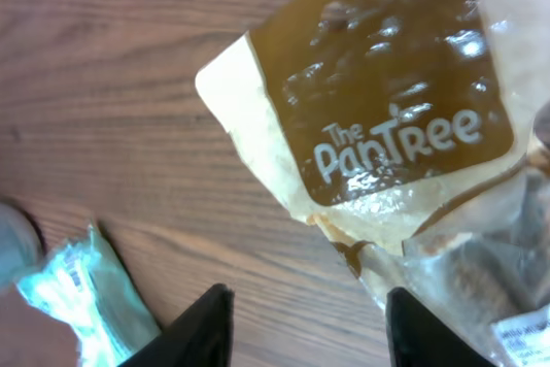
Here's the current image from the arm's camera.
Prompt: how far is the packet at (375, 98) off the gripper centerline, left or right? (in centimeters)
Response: 2.2 cm right

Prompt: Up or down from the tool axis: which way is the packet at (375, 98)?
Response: Up

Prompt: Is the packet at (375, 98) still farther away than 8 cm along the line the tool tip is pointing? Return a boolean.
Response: False

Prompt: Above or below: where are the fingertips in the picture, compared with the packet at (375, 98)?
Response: Below

